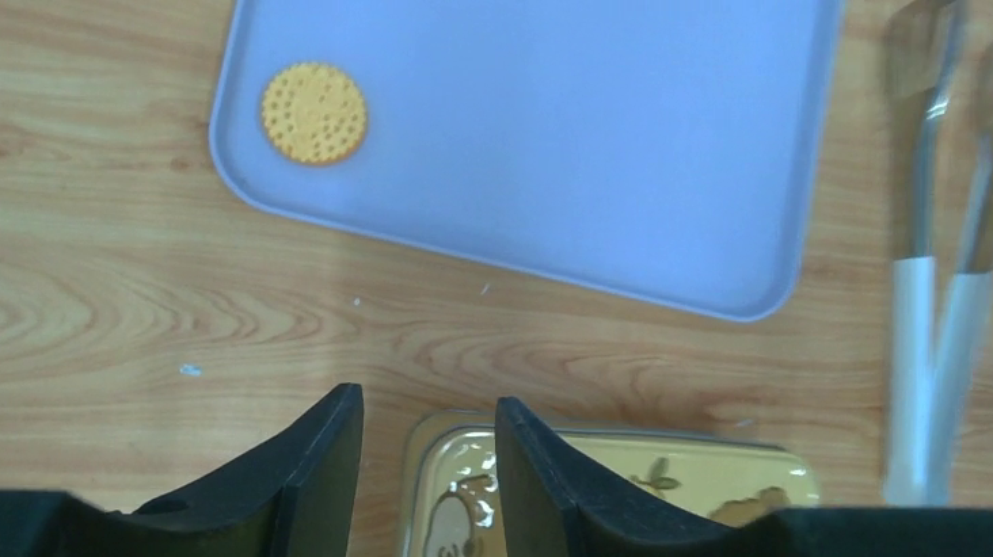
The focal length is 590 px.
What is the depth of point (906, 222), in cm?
33.4
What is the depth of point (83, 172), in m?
0.26
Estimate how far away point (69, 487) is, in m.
0.26
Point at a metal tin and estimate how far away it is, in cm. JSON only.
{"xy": [733, 480], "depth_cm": 25.5}
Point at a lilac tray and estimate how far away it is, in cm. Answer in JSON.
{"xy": [589, 152], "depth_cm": 30.3}
